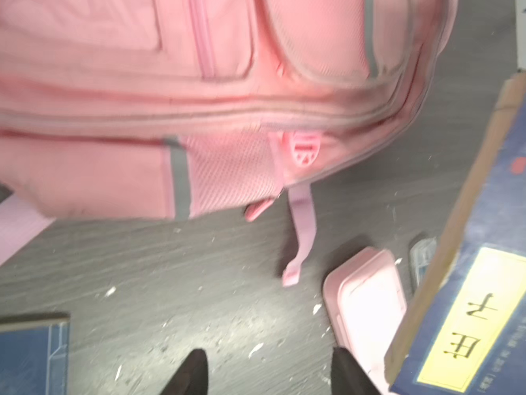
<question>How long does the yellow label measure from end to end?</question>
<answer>8.6 cm</answer>
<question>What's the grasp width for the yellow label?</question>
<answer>3.1 cm</answer>
